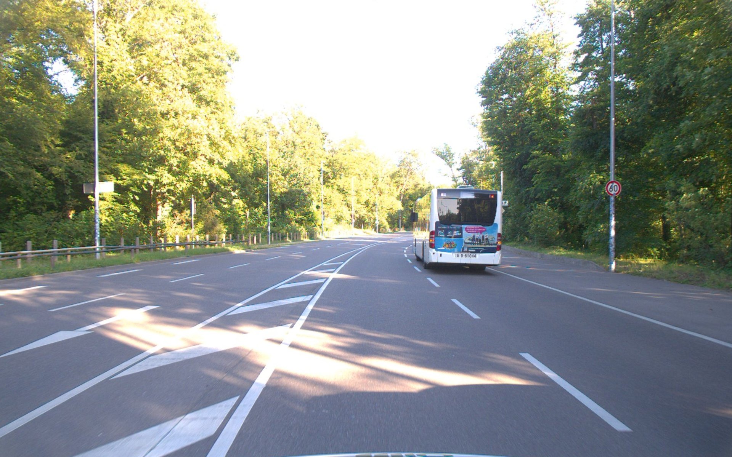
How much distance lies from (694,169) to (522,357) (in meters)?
19.2

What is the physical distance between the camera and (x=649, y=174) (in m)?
28.3

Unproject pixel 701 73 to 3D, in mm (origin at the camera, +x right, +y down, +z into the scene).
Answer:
(10539, -4611, 19686)

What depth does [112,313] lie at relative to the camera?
37.3ft

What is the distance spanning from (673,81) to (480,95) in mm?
29209

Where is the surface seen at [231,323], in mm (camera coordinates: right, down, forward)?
(-2337, 1571, 10277)

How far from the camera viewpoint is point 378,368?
22.7ft

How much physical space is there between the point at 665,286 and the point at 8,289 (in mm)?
18546

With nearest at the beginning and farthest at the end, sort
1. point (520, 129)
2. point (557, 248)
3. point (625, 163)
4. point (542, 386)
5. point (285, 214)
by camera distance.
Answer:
point (542, 386) → point (625, 163) → point (557, 248) → point (520, 129) → point (285, 214)

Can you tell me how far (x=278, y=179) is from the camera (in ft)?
194

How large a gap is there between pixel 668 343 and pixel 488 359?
10.1 ft

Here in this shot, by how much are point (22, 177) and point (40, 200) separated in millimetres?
3633

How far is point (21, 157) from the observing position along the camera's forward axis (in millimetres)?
24500

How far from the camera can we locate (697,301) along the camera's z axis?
14.4 meters

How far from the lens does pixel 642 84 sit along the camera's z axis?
23.4 m

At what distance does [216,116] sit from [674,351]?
3757 centimetres

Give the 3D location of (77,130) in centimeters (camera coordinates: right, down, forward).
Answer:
(-1423, -434, 2975)

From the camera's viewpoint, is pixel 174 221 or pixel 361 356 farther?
pixel 174 221

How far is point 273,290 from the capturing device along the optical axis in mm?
15714

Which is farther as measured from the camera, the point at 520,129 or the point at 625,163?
the point at 520,129

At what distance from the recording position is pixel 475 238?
2066 centimetres

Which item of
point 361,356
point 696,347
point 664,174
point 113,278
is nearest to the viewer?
point 361,356

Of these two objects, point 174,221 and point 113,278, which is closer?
point 113,278
